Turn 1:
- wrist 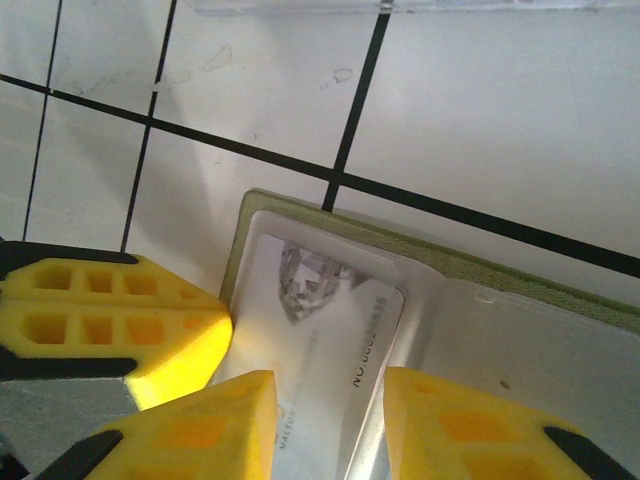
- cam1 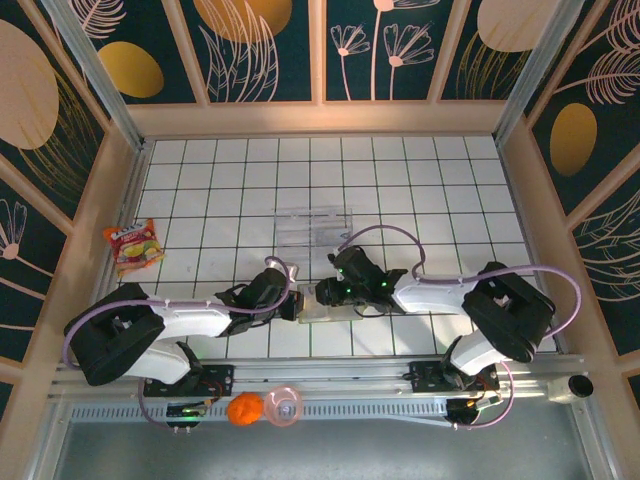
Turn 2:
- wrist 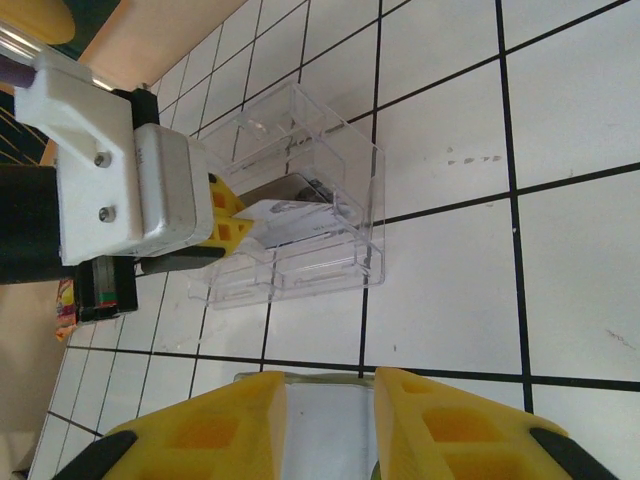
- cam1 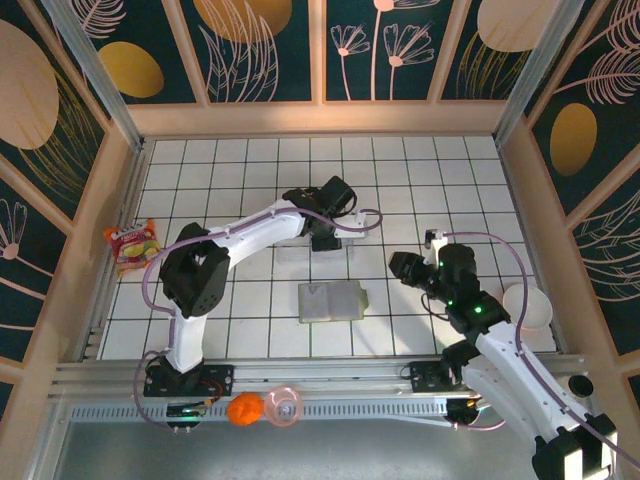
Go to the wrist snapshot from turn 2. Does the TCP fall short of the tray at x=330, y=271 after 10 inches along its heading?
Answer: No.
